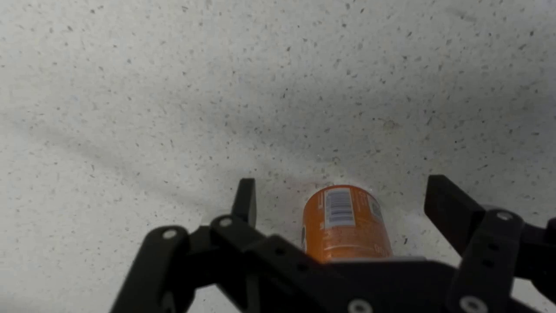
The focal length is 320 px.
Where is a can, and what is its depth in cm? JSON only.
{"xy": [344, 235], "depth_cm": 18.1}
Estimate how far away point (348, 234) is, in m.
0.181
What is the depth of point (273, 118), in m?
0.211
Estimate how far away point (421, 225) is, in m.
0.238
